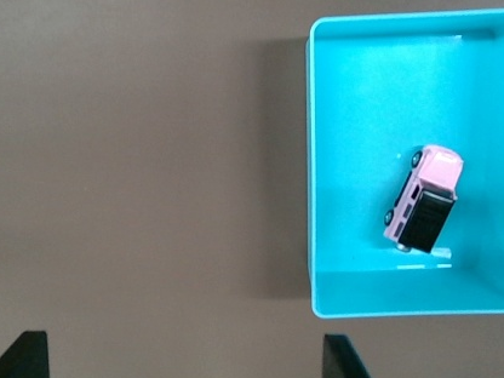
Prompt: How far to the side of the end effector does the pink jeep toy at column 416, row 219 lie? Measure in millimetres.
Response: 241mm right to line up with the pink jeep toy at column 416, row 219.

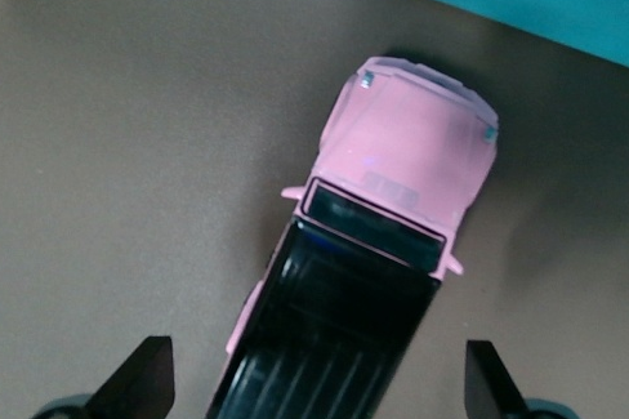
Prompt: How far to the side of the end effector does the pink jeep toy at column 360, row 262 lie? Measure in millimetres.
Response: 12mm right to line up with the pink jeep toy at column 360, row 262.

